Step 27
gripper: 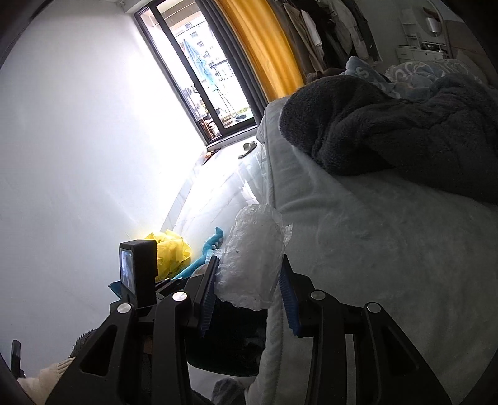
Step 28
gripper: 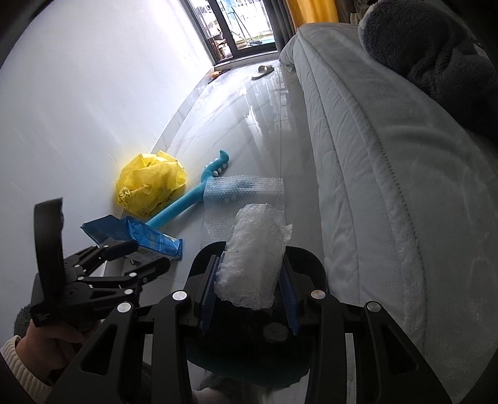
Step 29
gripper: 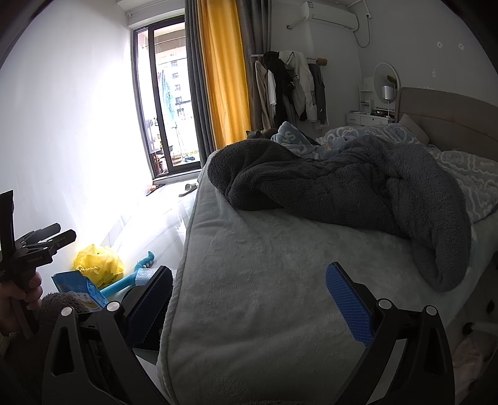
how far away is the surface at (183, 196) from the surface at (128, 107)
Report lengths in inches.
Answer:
From the surface at (128, 107) to the surface at (183, 196) it is 50.3 in.
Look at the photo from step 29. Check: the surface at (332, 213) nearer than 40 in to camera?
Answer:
Yes.
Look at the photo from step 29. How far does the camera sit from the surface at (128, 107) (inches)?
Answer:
The distance between the lens and the surface at (128, 107) is 64.4 in.
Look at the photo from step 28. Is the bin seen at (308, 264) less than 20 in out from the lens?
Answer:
Yes.
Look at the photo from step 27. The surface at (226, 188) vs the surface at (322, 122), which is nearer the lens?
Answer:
Out of the surface at (226, 188) and the surface at (322, 122), closest to the camera is the surface at (322, 122).
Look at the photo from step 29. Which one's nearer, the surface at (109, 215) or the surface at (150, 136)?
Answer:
For the surface at (109, 215) versus the surface at (150, 136), closer to the camera is the surface at (109, 215).
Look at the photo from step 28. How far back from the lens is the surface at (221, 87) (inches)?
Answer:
The distance from the camera to the surface at (221, 87) is 53.7 in.
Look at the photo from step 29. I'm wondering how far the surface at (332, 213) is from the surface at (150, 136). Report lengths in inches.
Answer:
In the real scene, the surface at (150, 136) and the surface at (332, 213) are separated by 97.4 in, point to point.
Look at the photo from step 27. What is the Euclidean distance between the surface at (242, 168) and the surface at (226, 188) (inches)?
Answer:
The distance from the surface at (242, 168) to the surface at (226, 188) is 9.9 in.
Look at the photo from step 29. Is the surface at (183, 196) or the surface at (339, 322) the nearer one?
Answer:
Of the surface at (183, 196) and the surface at (339, 322), the one in front from the camera's view is the surface at (339, 322).
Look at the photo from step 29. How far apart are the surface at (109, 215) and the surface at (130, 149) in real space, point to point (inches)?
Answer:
A string stretched from the surface at (109, 215) to the surface at (130, 149) would measure 34.4 in.
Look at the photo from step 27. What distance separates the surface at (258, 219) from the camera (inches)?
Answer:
The camera sees the surface at (258, 219) at a depth of 4.7 in.
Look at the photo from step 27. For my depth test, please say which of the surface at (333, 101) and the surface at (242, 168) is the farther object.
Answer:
Out of the surface at (333, 101) and the surface at (242, 168), the one further from the camera is the surface at (242, 168).
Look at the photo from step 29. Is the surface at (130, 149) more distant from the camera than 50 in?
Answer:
Yes.
